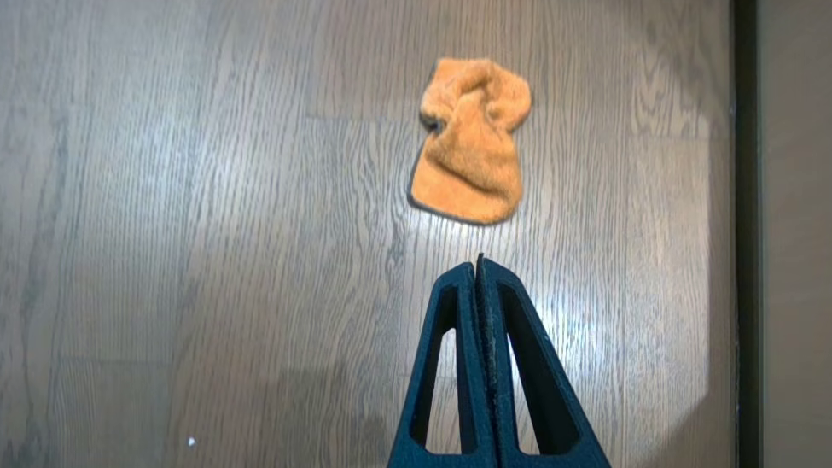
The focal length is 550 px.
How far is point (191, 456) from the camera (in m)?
0.60
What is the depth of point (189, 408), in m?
0.61
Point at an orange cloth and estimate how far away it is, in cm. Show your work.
Pixel: (477, 101)
Edge pixels: (462, 220), (481, 59)
Size in the image = sqrt((481 - 462)^2 + (220 - 59)^2) = 162 px
Real size ≈ 19.2 cm
Depth = focal length * real size / size in the image = 550 * 19.2 / 162 = 65.2 cm
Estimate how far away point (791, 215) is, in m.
0.53
